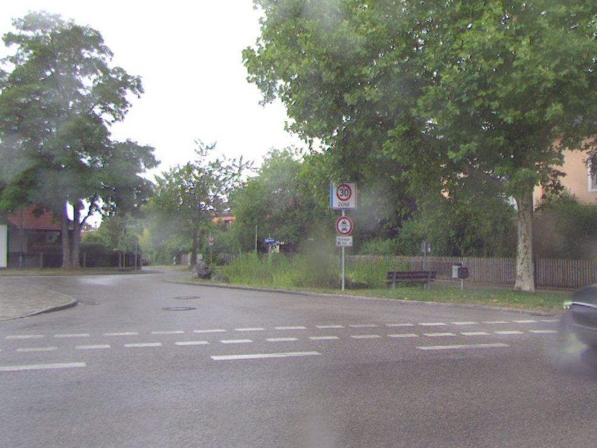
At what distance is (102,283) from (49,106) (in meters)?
16.5

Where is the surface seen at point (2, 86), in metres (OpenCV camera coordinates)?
(-17.52, -7.85, 36.30)

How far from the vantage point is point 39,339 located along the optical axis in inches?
333

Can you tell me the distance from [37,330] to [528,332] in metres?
7.78

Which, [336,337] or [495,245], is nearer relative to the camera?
[336,337]

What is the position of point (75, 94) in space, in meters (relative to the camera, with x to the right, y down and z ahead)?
(-12.93, -7.18, 35.32)

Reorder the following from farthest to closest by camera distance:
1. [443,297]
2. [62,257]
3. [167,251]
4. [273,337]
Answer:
[167,251]
[62,257]
[443,297]
[273,337]

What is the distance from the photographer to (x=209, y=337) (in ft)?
29.0

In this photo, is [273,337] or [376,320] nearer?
[273,337]

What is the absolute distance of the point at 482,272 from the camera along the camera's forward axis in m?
24.6

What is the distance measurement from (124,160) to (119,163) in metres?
0.38

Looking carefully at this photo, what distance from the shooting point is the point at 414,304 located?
549 inches

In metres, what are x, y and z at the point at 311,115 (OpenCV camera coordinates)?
(0.35, -2.70, 15.52)

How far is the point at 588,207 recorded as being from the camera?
72.1ft

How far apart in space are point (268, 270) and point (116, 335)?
19.3 meters

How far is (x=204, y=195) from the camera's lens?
45.1 m

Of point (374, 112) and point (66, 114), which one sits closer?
point (374, 112)

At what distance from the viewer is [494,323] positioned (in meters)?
10.7

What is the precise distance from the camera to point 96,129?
34.4 metres

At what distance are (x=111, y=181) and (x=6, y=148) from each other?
581 centimetres

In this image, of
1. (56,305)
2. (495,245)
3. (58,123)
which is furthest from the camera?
(58,123)

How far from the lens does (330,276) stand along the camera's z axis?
21.1 meters

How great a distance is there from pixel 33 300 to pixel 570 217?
60.0 feet
